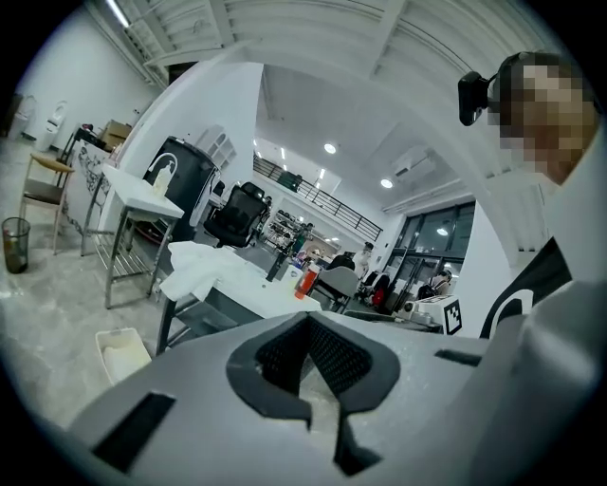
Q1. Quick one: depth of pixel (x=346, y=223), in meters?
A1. around 6.468 m

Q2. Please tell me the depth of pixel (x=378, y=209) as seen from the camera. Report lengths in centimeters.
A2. around 669.9 cm

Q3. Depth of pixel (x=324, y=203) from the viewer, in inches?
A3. around 260.6 in

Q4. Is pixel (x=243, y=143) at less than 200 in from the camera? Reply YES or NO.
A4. YES

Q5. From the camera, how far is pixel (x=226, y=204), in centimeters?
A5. around 174.8 cm

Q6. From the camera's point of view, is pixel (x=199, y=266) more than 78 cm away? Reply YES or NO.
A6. NO

